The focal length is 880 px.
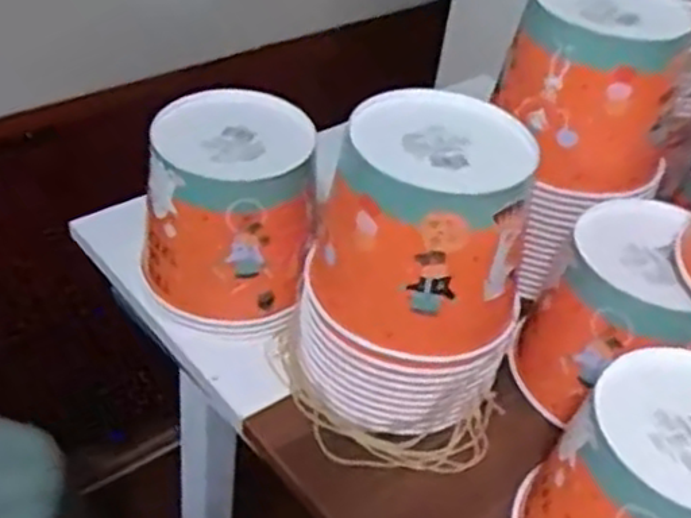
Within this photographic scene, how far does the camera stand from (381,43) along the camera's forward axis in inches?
50.43

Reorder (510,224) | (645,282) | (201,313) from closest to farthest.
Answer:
(510,224)
(645,282)
(201,313)

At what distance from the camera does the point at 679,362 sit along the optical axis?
0.58 metres

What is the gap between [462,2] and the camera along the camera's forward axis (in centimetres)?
131.5

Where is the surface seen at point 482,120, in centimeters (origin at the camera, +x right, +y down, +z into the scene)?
(9.5, -9.6, 61.6)

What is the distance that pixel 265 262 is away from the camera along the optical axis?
0.69 m

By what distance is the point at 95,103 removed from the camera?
1030 mm

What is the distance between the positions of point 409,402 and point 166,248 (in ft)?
0.73

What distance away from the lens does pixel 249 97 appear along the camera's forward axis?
71.6cm

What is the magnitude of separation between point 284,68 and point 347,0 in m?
0.13

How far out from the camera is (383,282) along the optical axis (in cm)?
58.8

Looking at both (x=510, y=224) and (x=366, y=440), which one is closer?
(x=510, y=224)

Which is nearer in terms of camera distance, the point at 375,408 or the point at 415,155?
the point at 415,155

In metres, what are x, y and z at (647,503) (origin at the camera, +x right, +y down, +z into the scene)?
(0.171, 0.139, 0.506)

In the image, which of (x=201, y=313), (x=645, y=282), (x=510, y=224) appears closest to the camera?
(x=510, y=224)

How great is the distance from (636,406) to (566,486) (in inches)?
2.64

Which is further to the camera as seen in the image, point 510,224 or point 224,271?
point 224,271

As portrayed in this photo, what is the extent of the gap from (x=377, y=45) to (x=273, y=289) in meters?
0.67

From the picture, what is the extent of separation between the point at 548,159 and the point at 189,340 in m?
0.33

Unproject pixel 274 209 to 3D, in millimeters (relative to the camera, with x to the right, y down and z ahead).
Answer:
(-54, -37, 664)

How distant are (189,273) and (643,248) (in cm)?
34.7

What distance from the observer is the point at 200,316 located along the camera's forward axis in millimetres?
715

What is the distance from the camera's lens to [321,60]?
1248 millimetres
